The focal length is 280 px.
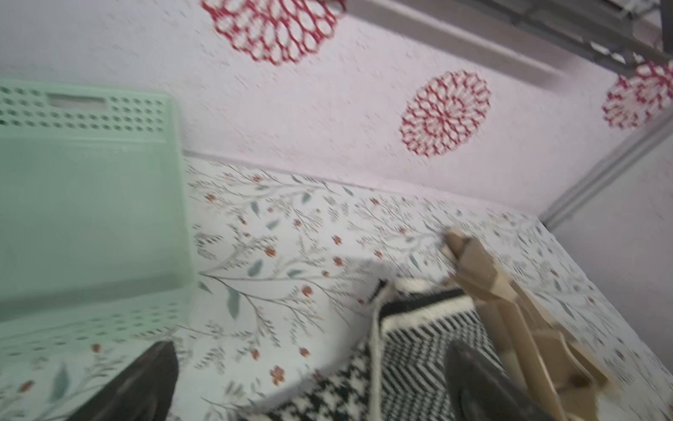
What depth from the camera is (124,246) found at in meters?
0.33

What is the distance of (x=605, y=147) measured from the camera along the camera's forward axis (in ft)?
2.19

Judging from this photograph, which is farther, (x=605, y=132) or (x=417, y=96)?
(x=605, y=132)

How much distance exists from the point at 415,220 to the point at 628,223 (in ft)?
1.75

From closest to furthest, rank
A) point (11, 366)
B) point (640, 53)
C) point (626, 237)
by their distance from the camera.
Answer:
point (11, 366), point (640, 53), point (626, 237)

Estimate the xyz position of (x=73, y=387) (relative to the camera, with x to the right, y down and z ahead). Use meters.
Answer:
(-0.230, 0.145, 0.240)

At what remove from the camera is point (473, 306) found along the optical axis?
0.35 metres

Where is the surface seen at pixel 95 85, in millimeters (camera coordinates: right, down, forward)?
(-349, -170, 378)

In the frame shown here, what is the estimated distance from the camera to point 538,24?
354 mm

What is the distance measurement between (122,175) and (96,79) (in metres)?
0.15

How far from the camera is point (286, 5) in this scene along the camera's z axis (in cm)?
38.1

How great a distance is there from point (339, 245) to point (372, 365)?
170 mm

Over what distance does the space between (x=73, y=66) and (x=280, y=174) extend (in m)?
0.34

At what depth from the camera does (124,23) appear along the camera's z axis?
1.175 ft

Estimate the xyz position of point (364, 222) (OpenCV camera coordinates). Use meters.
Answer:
(0.045, 0.018, 0.511)

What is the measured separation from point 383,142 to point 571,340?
0.44 m

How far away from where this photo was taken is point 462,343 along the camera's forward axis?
93 mm

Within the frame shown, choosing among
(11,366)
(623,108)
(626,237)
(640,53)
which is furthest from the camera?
(626,237)

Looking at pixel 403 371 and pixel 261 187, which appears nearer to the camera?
pixel 403 371

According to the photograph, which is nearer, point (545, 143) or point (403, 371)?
point (403, 371)

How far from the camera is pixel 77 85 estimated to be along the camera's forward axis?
1.201 ft

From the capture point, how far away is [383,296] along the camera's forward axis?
0.39 m

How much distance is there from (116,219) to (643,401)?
80.0 centimetres
